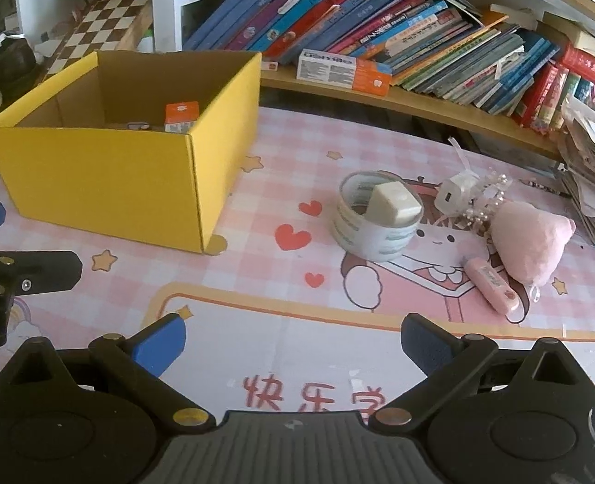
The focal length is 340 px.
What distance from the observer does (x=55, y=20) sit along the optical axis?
1.769 ft

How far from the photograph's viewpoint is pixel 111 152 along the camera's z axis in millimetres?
223

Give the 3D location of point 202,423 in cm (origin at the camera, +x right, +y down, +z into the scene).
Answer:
(-1.7, 3.3, 5.4)

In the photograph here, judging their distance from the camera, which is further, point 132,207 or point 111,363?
point 132,207

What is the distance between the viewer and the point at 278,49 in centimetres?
51.3

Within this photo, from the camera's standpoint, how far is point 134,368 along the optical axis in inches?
2.84

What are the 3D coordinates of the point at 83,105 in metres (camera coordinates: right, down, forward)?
(-0.286, -0.180, 0.370)

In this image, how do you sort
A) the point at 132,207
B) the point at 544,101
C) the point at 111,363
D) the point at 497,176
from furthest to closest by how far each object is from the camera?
the point at 544,101 > the point at 497,176 > the point at 132,207 > the point at 111,363

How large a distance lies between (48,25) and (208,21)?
453 mm

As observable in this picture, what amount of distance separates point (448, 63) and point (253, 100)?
1.159 ft

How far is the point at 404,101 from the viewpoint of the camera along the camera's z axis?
50.0 cm

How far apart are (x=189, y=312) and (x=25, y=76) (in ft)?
1.684

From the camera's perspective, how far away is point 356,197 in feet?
1.118

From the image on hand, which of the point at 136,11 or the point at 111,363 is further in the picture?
the point at 136,11

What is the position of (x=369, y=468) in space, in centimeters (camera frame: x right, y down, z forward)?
(1.1, 3.5, 4.4)

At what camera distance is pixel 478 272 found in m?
0.299

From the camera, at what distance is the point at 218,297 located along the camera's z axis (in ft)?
0.889

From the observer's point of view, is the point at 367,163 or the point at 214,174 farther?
the point at 367,163

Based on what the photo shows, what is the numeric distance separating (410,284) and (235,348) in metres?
0.164

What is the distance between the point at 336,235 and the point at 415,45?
0.396m

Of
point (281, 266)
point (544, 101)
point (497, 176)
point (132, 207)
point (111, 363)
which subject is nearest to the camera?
point (111, 363)

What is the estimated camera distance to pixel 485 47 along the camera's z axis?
1.476ft

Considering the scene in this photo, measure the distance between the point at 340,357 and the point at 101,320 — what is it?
191 millimetres
